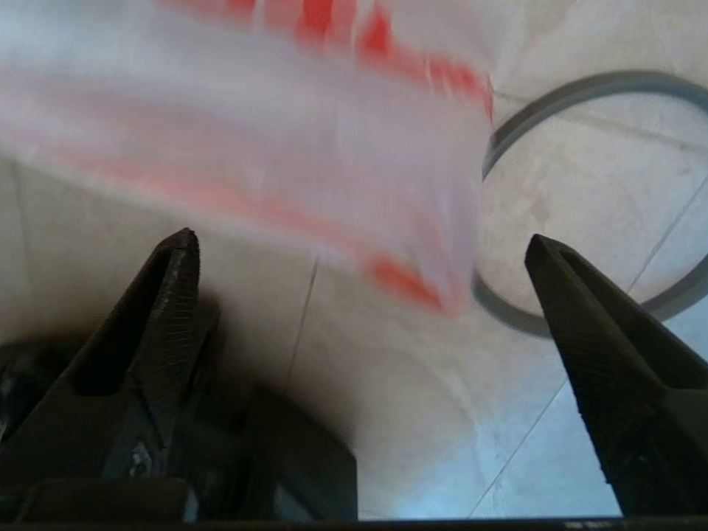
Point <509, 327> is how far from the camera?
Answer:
About 50.8 centimeters
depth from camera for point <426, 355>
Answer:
About 53.6 centimeters
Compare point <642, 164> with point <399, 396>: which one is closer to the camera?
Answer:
Point <642, 164>
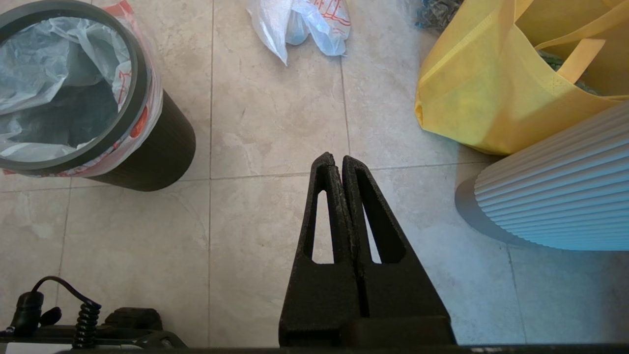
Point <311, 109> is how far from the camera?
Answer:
About 70.4 centimeters
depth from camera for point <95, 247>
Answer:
About 64.4 centimeters
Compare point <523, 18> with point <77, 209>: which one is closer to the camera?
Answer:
Point <523, 18>
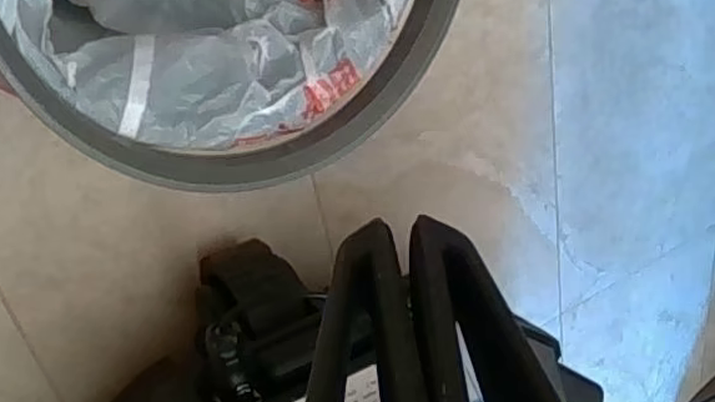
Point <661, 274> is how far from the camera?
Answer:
About 118.1 centimeters
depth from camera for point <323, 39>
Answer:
About 42.3 centimeters
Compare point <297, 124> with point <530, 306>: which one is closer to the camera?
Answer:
Point <297, 124>
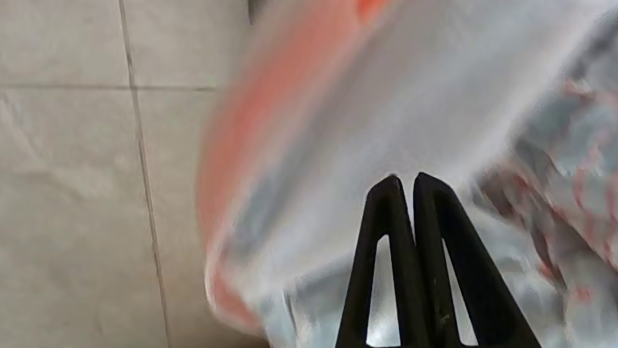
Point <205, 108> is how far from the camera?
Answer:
About 44.2 centimeters
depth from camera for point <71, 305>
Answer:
About 53.6 centimeters
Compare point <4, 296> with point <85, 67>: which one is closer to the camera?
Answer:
Point <85, 67>
